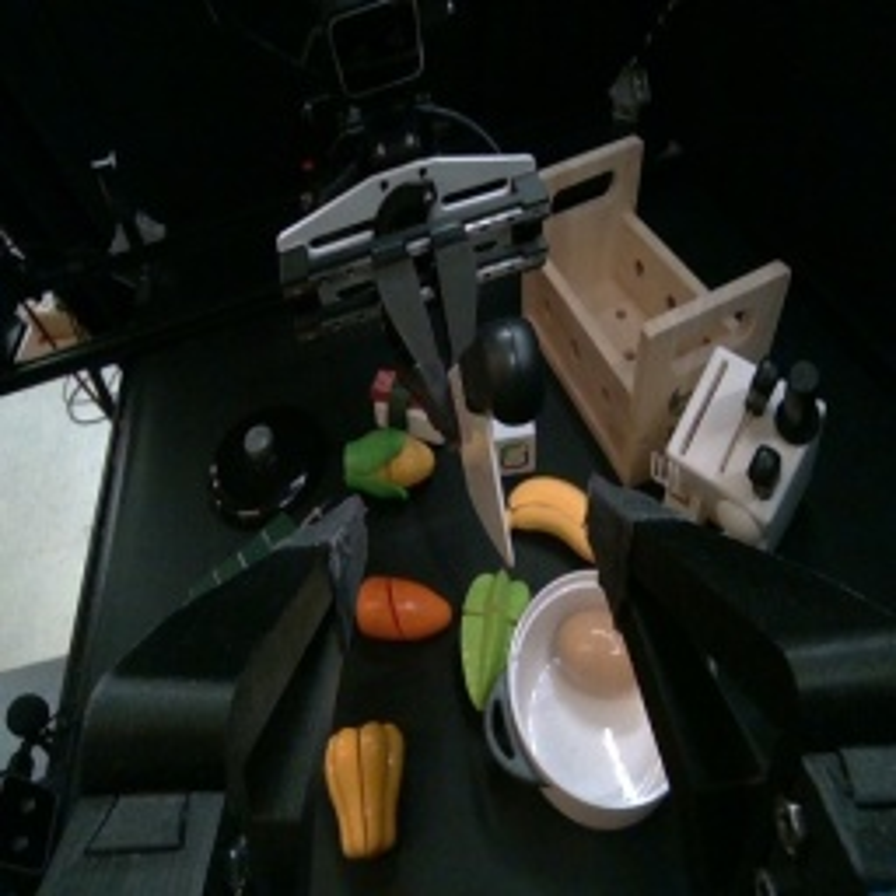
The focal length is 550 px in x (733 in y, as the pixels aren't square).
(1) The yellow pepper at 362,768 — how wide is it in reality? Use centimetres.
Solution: About 4.4 centimetres
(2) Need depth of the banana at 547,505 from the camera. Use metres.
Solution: About 0.463 metres
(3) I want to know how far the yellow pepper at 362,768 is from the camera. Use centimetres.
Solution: About 35.9 centimetres
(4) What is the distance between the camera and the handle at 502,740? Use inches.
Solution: About 14.4 inches
